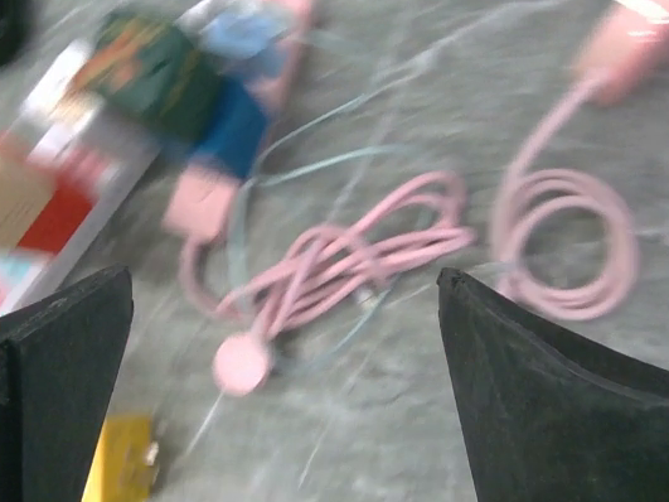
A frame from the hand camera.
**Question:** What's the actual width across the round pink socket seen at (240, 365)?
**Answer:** roughly 3.9 centimeters

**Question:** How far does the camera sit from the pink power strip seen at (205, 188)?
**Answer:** roughly 39.4 centimeters

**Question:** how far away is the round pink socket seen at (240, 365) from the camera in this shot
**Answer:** roughly 35.0 centimeters

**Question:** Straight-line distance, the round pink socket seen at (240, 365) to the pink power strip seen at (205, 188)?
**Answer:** roughly 12.6 centimeters

